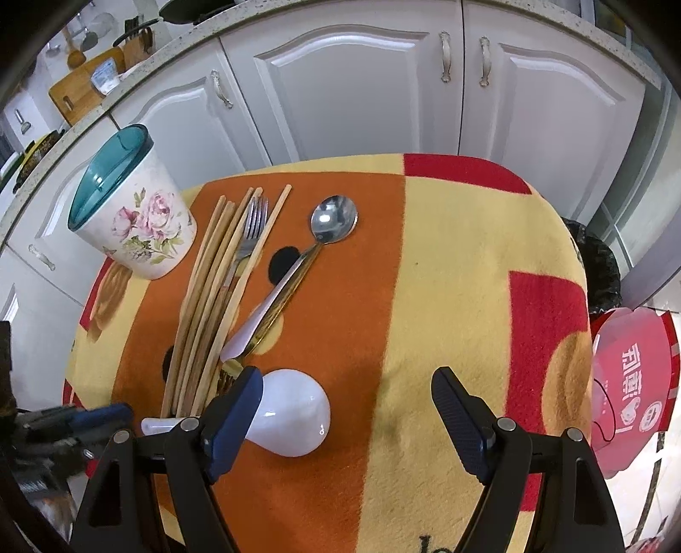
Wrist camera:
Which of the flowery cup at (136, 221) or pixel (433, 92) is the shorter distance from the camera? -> The flowery cup at (136, 221).
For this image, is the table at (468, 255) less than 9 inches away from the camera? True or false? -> True.
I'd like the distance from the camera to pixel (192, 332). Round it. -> 7 inches.
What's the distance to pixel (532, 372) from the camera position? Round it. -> 5 inches.
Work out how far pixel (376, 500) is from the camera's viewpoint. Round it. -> 5 inches.
